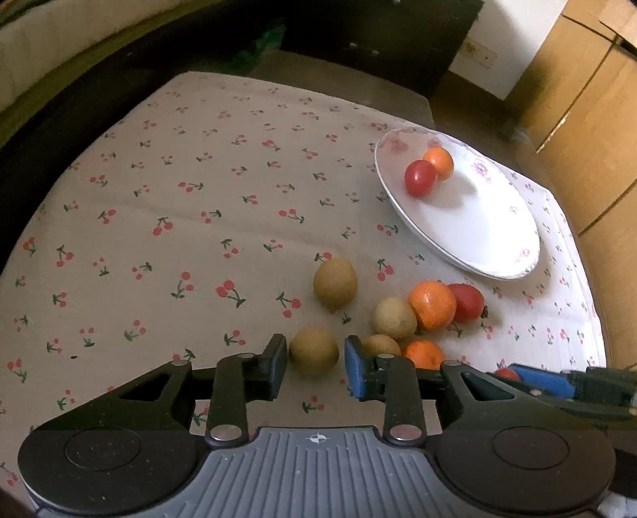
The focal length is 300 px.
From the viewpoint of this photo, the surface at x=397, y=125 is thirty-four centimetres away.
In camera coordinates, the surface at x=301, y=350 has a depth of fifteen centimetres.
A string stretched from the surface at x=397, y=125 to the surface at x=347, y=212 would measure eighteen centimetres.
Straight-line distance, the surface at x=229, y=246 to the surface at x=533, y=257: twenty-six centimetres.
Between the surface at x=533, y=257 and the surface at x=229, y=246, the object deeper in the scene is the surface at x=533, y=257.
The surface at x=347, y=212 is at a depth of twenty-five centimetres.
